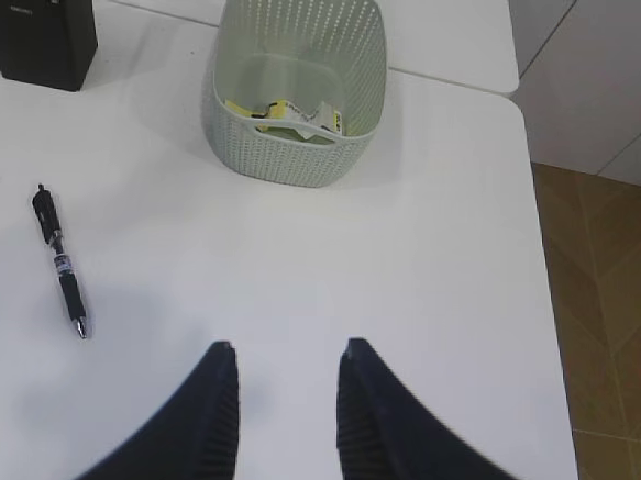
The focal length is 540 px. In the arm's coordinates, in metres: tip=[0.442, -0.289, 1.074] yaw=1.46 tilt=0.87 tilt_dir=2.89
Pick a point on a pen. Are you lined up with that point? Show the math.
Pen: at (43, 203)
Going straight down, the gripper lands at: (207, 451)
Error right in the image ≈ -0.145 m
Error up in the image ≈ 0.195 m
Image right, in the arm's axes = (cos(yaw), sin(yaw)) = (cos(1.46), sin(1.46)) = (0.111, 0.994)
Image up, in the arm's axes = (-sin(yaw), cos(yaw)) = (-0.994, 0.111)
Move = error right * image right + error up * image up = -0.145 * (0.111, 0.994) + 0.195 * (-0.994, 0.111) = (-0.210, -0.122) m
Goal = tip + move = (0.442, -0.289) + (-0.210, -0.122) = (0.232, -0.411) m
Length of the move = sqrt((-0.210)^2 + (-0.122)^2) = 0.243 m
Lined up (within 0.02 m)? 0.243 >= 0.02, so no
